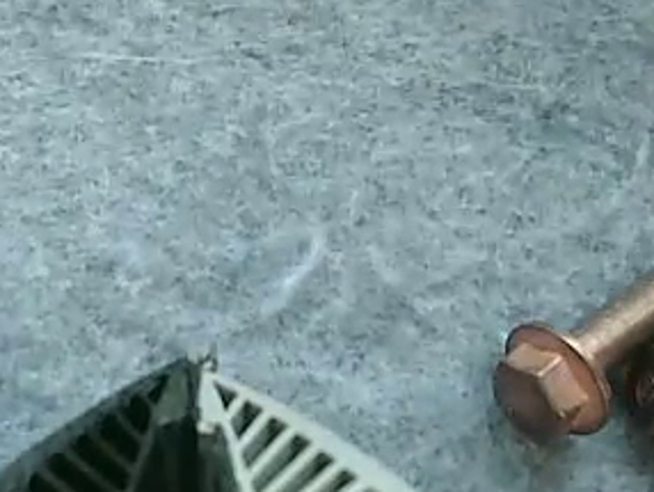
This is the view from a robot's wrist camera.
Along the viewing direction, how far away is the bolts near (648,314)? Answer: 7.1 in
what depth is the point at (216,298) at Answer: 6.9 in
If you stretched a string from the bolts near (648,314) straight to the point at (110,486), how long would it be? Answer: 4.3 in
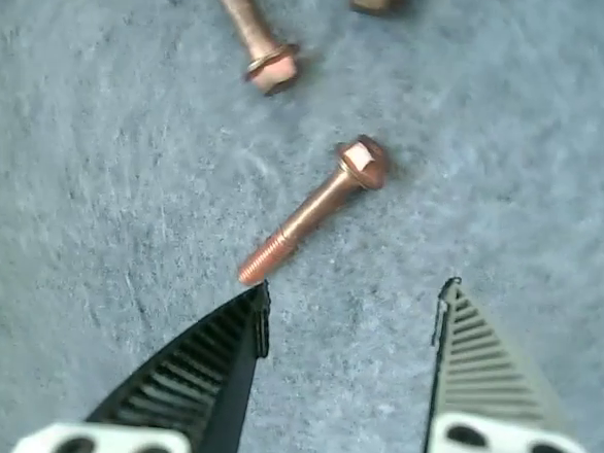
Along the viewing direction, how far away is the point at (77,230)? Answer: 8.2 in
what depth is the point at (319,55) at Answer: 6.1 in
If you stretched a string from the bolt near (312,211) straight to the point at (572,407), how long would it be? Answer: 4.9 in
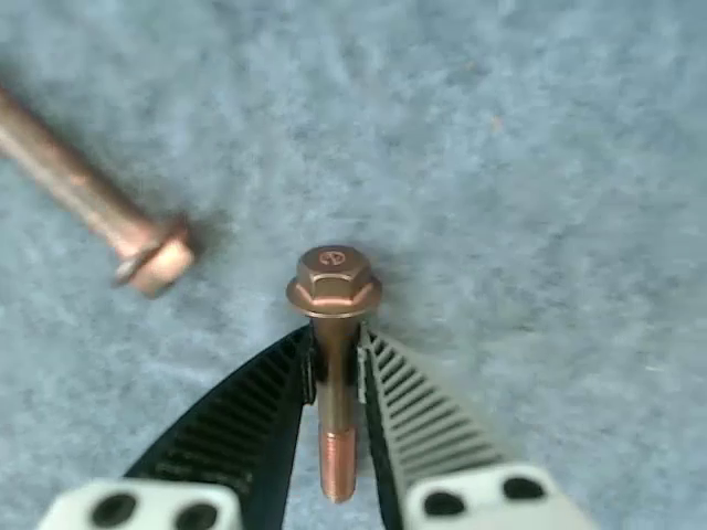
Along the viewing direction, how far away is the spare bolt near (94,203)? Answer: 4.0 in
what depth is the copper bolt near (334,282) at Answer: 4.2 in
If you stretched a string from the point at (392,300) straight to the spare bolt near (94,203), how long would it be? Answer: 2.7 in
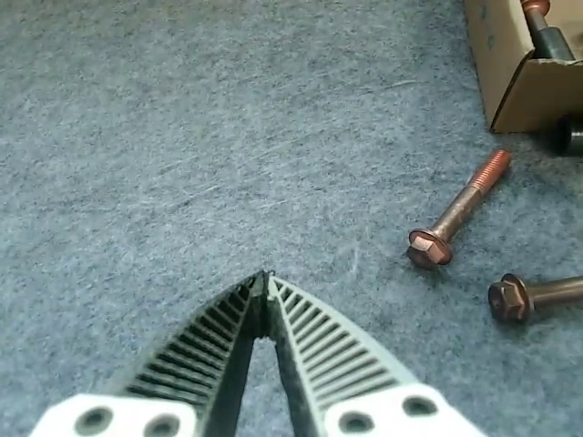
Along the viewing direction, how far away is the point at (575,237)? Answer: 7.4 in
what depth is the point at (390,162) at Answer: 8.6 in
If you stretched a string from the bolts near (460,209) straight to the point at (15,144), how long would it be? Answer: 10.6 in
